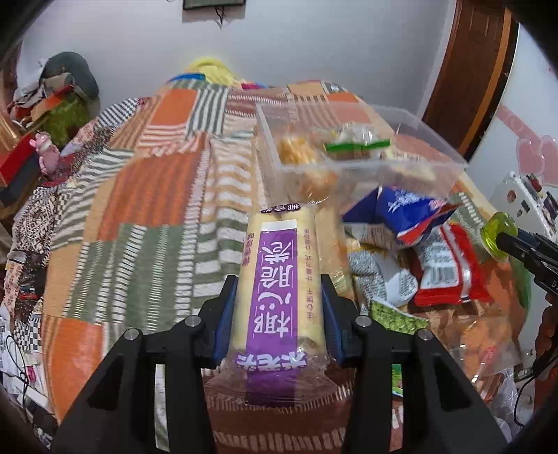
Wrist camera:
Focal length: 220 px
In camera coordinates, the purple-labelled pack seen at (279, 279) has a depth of 3.7 inches.
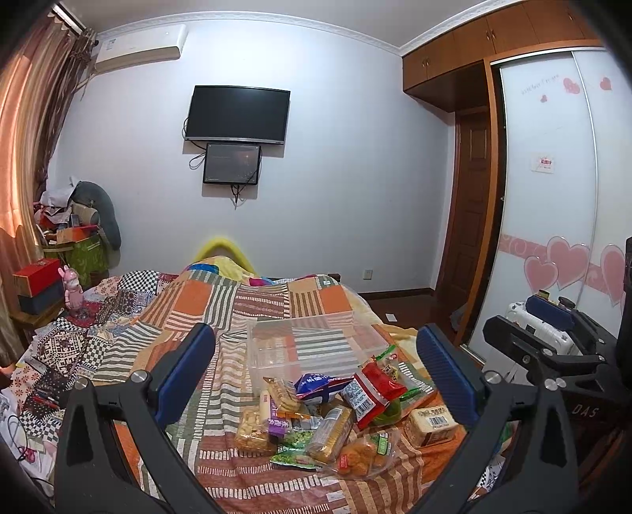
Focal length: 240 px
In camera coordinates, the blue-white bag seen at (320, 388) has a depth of 12.3 inches.
